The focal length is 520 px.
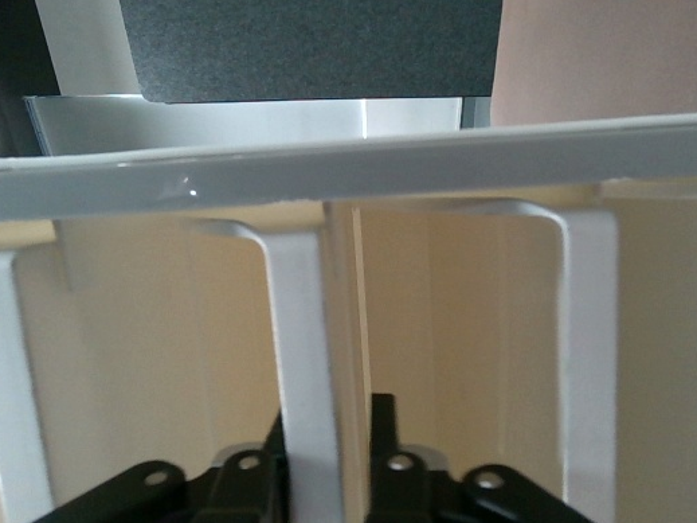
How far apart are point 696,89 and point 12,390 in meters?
0.264

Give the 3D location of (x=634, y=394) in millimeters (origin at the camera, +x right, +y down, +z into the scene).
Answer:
(111, 52, 198)

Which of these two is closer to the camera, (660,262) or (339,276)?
(339,276)

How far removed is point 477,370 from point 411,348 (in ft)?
0.147

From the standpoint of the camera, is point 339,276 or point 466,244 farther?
point 466,244

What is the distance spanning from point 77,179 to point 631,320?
170 millimetres

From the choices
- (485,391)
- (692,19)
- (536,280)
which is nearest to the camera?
(536,280)

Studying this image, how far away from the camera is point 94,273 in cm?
13.9

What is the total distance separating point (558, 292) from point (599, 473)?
0.044m

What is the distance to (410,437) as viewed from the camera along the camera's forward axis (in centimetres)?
23.5

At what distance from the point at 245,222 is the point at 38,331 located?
55mm

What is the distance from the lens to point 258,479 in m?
0.117

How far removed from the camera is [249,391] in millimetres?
172

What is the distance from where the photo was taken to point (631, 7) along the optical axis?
26.3 centimetres

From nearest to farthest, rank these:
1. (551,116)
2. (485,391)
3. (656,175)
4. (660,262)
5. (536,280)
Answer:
(656,175), (536,280), (660,262), (485,391), (551,116)

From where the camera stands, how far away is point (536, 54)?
0.409m

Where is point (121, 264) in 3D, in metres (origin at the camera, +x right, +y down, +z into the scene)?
(-0.061, 0.001, 0.143)

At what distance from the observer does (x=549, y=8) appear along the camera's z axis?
376mm

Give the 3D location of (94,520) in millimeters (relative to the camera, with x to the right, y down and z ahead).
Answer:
(-48, 50, 103)

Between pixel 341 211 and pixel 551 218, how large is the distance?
0.157ft

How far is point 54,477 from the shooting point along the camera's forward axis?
125mm

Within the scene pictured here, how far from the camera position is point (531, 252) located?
135 mm
